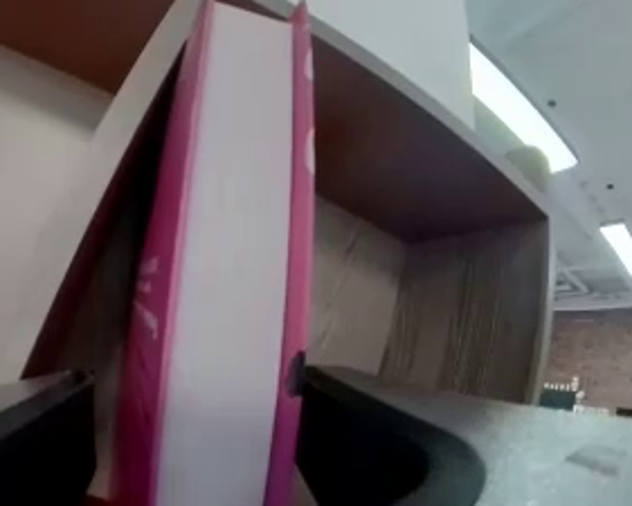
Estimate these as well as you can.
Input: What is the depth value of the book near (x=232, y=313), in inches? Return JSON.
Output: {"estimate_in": 3}
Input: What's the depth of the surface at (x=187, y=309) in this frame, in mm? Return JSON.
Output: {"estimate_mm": 68}
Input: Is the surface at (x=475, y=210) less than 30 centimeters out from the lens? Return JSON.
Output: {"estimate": true}
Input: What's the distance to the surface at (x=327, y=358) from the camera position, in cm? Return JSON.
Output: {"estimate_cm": 28}
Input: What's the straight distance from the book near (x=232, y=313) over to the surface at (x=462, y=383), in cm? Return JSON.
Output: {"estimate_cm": 22}
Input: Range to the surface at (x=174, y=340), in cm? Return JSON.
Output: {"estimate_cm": 7}
